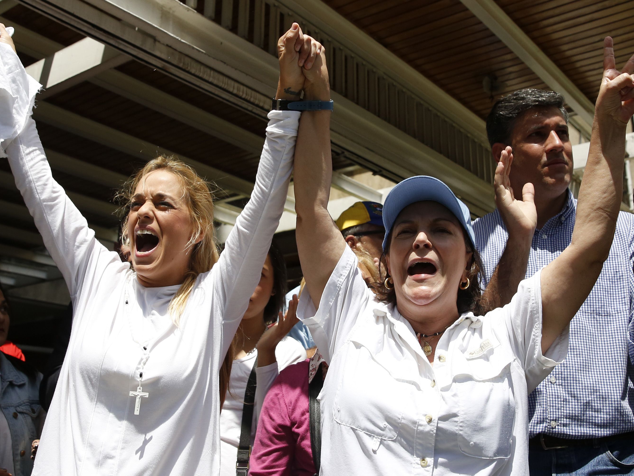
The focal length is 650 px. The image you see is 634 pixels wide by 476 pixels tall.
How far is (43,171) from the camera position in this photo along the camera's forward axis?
2214mm

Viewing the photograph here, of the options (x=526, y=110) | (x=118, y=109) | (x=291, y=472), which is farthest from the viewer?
(x=118, y=109)

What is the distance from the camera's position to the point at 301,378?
2470 mm

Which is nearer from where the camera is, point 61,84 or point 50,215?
point 50,215

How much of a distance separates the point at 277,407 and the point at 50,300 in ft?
26.4

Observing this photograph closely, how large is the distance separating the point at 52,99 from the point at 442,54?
312 cm

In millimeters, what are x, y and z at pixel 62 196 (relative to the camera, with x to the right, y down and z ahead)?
(-883, -143, 2229)

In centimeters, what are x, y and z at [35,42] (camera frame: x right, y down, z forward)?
(-202, -140, 462)

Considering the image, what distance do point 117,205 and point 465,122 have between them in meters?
3.89

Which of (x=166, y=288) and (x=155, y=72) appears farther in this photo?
(x=155, y=72)

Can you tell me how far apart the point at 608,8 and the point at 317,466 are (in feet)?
12.1

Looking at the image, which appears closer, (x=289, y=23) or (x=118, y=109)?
(x=289, y=23)

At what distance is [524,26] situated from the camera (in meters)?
4.60

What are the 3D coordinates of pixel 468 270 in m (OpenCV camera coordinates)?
(0.52, 0.11, 2.24)

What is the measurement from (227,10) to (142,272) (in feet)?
6.56

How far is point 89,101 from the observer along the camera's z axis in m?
5.32

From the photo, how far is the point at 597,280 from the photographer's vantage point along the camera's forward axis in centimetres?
230

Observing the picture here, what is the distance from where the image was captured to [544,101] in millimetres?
2892

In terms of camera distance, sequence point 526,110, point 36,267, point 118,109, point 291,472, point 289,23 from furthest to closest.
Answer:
point 36,267 → point 118,109 → point 289,23 → point 526,110 → point 291,472

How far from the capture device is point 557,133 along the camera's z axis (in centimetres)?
284

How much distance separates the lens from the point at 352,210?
3405 millimetres

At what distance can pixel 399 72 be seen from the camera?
202 inches

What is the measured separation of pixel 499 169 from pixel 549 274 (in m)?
0.58
